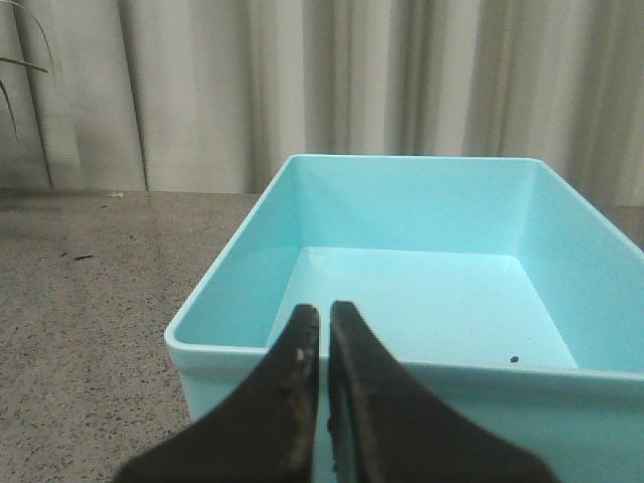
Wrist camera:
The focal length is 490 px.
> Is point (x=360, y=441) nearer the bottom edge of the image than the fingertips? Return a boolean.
True
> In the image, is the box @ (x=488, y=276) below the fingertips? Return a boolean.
False
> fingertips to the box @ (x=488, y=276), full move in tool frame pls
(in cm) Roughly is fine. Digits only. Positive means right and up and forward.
[16, -14, 31]
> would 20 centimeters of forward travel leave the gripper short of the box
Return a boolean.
True
